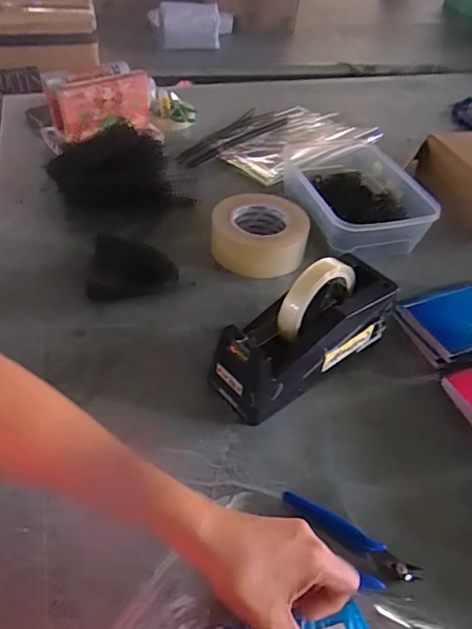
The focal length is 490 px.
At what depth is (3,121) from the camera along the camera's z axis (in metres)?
1.021

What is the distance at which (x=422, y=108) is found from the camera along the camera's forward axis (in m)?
1.184

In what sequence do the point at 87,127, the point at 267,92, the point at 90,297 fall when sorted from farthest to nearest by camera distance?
the point at 267,92, the point at 87,127, the point at 90,297

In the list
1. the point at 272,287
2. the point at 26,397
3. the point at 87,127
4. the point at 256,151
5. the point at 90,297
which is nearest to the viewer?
the point at 26,397

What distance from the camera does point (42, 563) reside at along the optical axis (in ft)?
1.256

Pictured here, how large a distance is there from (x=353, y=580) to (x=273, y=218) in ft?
1.677

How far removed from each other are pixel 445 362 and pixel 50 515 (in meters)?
0.447

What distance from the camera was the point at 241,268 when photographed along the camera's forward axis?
2.192 feet

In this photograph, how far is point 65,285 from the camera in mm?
628

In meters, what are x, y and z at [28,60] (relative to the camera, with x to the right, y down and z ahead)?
(-0.553, -0.673, 1.312)

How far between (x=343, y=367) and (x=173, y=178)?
1.572ft

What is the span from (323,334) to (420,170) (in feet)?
1.839

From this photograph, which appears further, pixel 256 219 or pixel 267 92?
pixel 267 92

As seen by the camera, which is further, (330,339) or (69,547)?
(330,339)

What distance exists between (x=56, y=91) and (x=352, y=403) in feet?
2.266

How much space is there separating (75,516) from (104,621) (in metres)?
0.089

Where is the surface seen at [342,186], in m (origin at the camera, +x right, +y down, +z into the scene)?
(0.170, -0.204, 0.806)

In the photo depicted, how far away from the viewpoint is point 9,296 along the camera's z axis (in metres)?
0.608

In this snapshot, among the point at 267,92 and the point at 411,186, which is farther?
the point at 267,92

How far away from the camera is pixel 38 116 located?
0.974 m

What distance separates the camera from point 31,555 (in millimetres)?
388

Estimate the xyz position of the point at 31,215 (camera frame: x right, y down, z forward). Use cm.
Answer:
(-31.5, -15.2, 74.6)

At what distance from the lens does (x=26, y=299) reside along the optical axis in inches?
23.72
